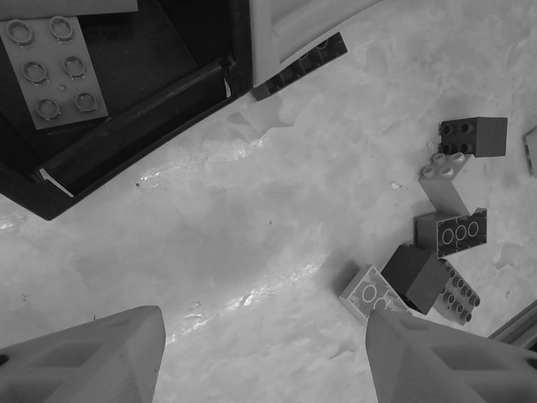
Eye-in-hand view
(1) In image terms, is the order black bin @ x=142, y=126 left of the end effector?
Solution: yes
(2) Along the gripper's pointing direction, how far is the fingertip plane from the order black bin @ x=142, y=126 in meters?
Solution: About 0.080 m.
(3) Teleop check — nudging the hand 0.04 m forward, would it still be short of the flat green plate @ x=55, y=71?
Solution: yes
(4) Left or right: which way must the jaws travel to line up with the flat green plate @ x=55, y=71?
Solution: Left, as far as I can tell.
